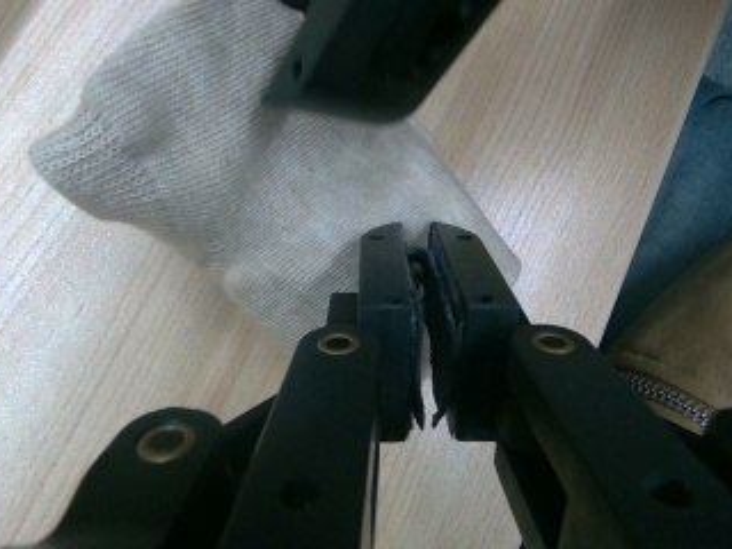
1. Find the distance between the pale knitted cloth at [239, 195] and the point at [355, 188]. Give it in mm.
22 millimeters
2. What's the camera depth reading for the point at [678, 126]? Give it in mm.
145 millimeters
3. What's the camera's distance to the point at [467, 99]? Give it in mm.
136 millimeters
